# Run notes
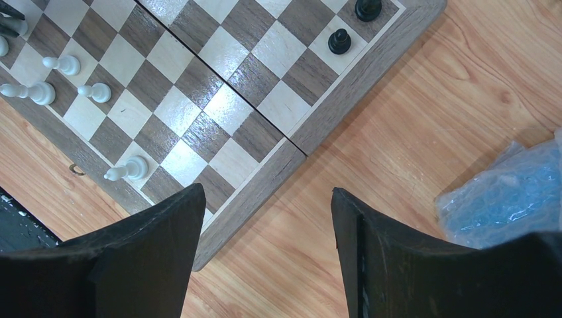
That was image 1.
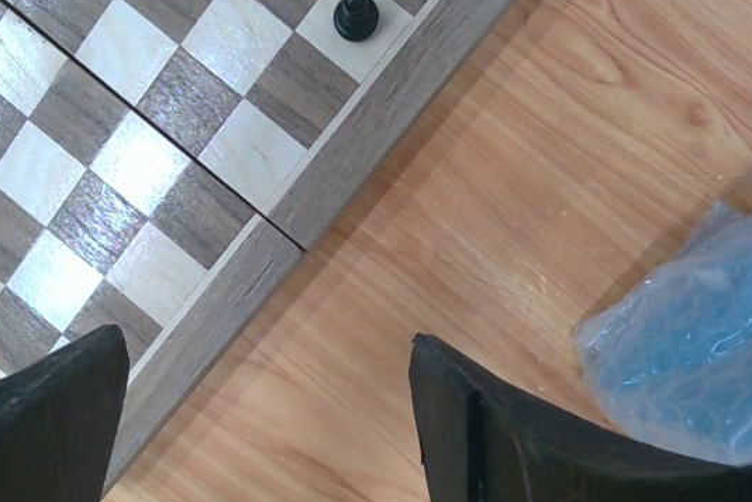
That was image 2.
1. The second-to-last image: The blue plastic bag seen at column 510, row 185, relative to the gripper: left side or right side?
From what I can see, right.
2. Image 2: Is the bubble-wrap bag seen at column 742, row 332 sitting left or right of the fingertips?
Pretty sure it's right.
